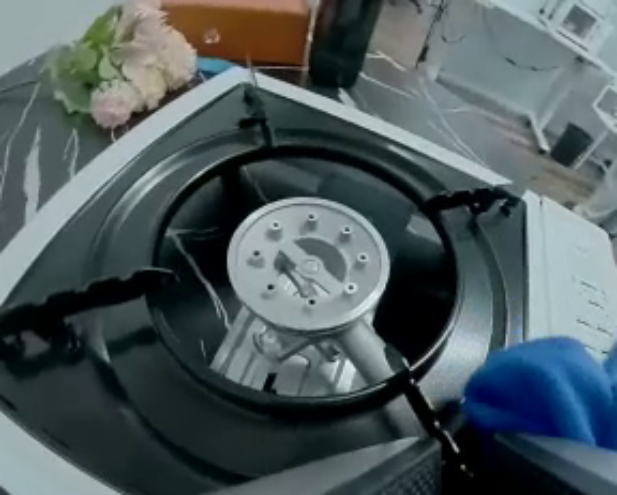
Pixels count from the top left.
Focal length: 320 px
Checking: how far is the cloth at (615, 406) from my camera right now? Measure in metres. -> About 0.053 m.
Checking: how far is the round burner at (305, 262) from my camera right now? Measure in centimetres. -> That's 15.0 cm.
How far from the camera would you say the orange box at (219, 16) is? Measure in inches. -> About 15.5 in.
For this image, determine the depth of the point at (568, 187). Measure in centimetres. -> That's 175.0 cm.
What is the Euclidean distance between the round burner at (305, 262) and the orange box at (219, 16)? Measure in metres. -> I get 0.399 m.
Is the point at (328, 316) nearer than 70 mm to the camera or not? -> no
